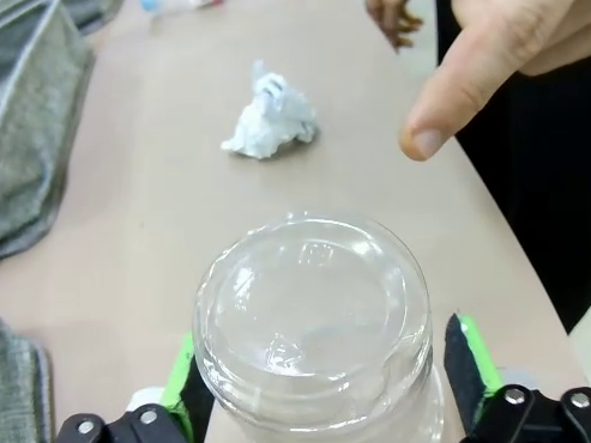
Operator: Out of the spot at (26, 77) and the spot at (248, 387), which is closer in?
(1) the spot at (26, 77)
(2) the spot at (248, 387)
Robot: 2
Operator: Depth to the spot at (43, 396), please.
(1) 11.5 cm
(2) 63.2 cm
(3) 20.3 cm
(4) 35.8 cm
Robot: 3
Operator: Which is nearer to the camera, would you say: the spot at (68, 184) or the spot at (130, 315)?
(1) the spot at (68, 184)
(2) the spot at (130, 315)
Robot: 2
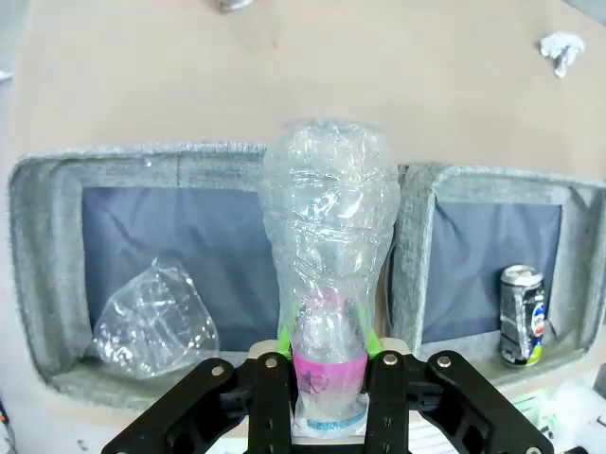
Operator: Out of the spot at (239, 403) and the spot at (86, 101), which is closer in?
(1) the spot at (239, 403)
(2) the spot at (86, 101)
Robot: 1
Operator: Depth to the bottle at (329, 218), please.
(1) 5.6 cm
(2) 10.5 cm
Robot: 2
Operator: Which is nearer to the camera, would you say: the spot at (287, 178) or the spot at (281, 88)?
(1) the spot at (287, 178)
(2) the spot at (281, 88)
Robot: 1
